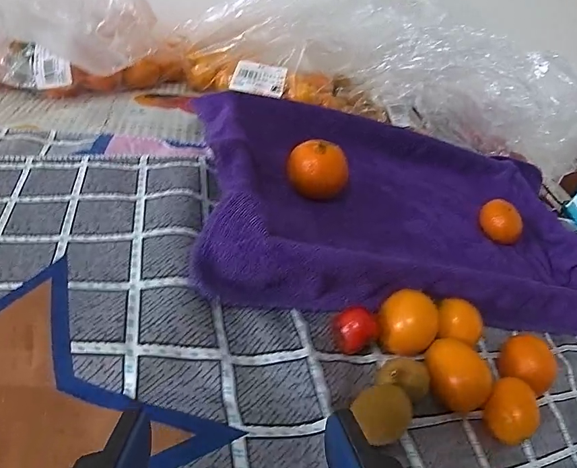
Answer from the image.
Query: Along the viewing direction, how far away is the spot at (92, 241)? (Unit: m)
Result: The depth is 0.208 metres.
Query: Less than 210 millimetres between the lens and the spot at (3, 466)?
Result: yes
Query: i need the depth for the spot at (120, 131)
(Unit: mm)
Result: Maybe 314 millimetres.
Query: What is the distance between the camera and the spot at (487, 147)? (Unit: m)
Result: The camera is 0.469 metres from the spot at (487, 147).
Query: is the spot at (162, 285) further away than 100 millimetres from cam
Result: yes
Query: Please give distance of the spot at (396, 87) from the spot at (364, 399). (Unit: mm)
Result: ~358 millimetres
